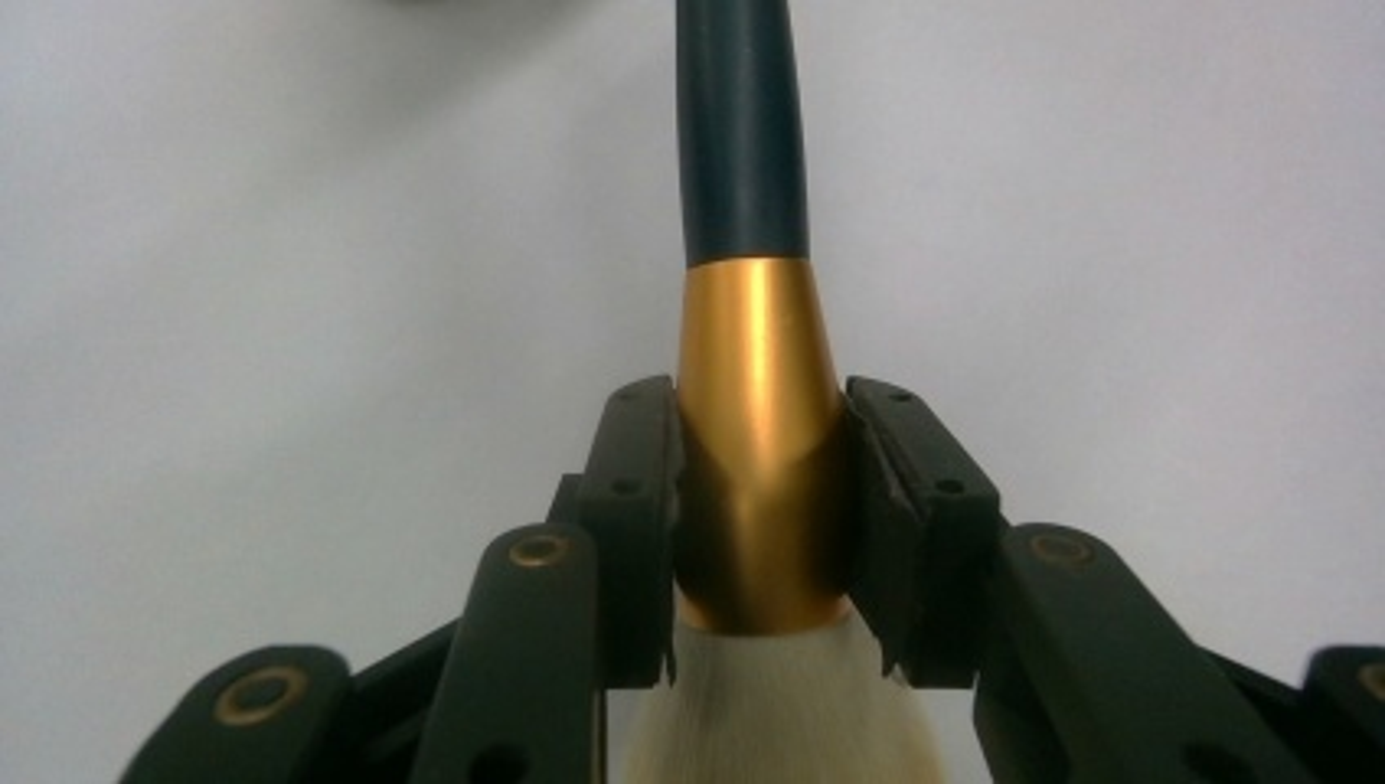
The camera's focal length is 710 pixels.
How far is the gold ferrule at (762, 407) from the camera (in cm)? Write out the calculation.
Real span ≈ 4.2 cm
Endpoints: (762, 259), (762, 632)
Span in the image = 632 - 259 = 373 px
Distance from the camera = focal length × real span / span in the image = 710 × 4.2 / 373 = 8.0 cm
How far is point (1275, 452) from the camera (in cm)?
18.0
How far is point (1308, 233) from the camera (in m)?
0.20
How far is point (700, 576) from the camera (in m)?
0.08
